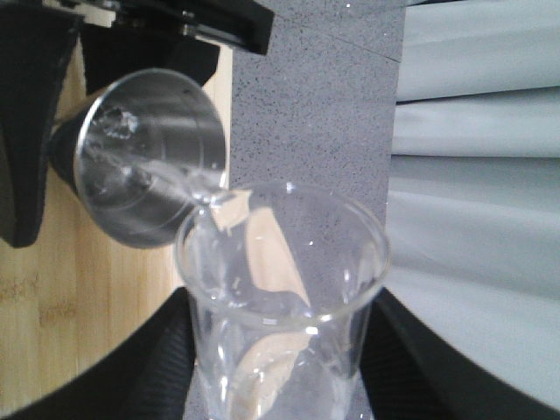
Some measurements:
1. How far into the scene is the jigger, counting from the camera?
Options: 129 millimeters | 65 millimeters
129 millimeters
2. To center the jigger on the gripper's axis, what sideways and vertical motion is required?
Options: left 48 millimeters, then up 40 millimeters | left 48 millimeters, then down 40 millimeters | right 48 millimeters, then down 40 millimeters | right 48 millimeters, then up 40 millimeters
left 48 millimeters, then up 40 millimeters
